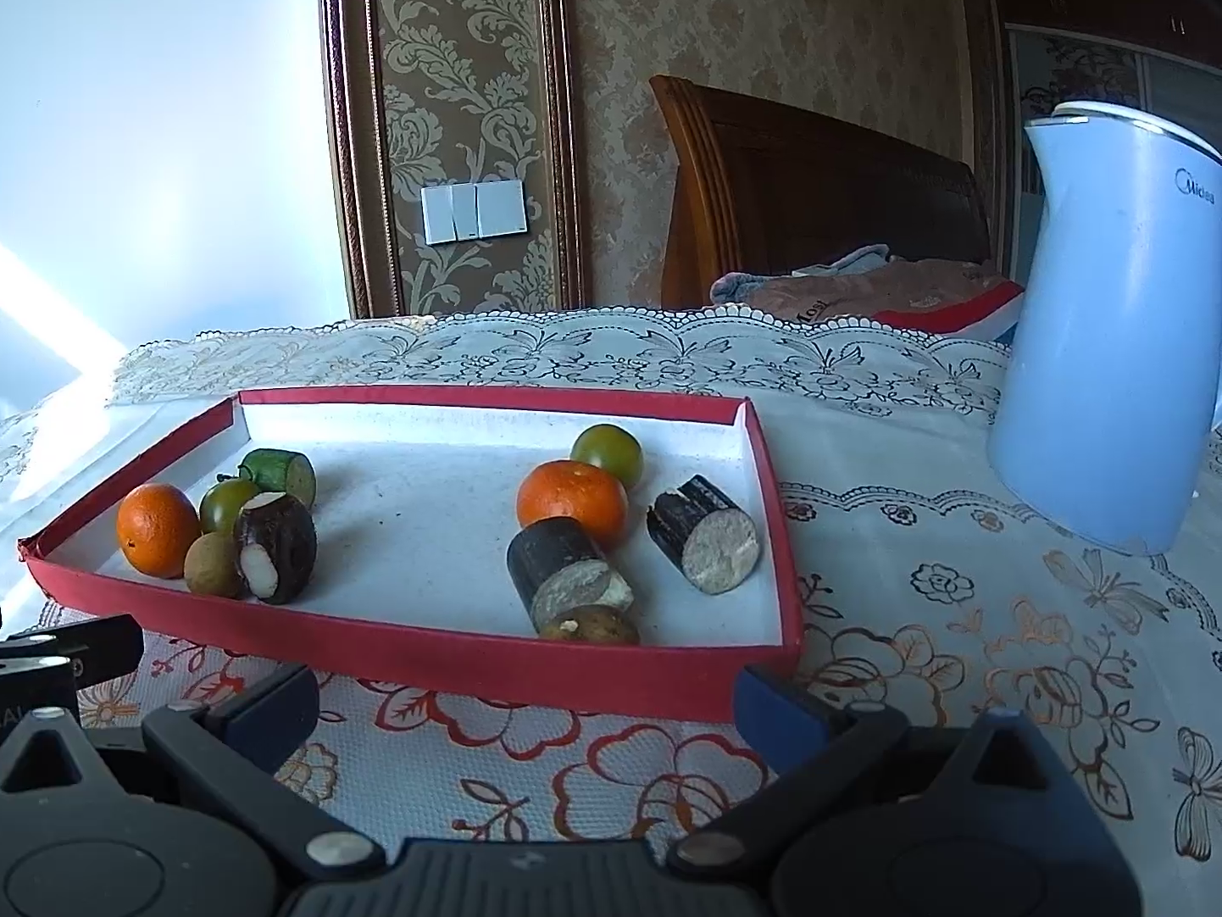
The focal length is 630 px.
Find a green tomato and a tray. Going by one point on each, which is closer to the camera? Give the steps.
Green tomato: at (602, 445), depth: about 27.5 cm
Tray: at (409, 598), depth: about 24.0 cm
Compare the depths: 24.0 < 27.5
Closer to the camera: tray
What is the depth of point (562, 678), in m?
0.176
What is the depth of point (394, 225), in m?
0.836
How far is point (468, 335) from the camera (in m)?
0.559
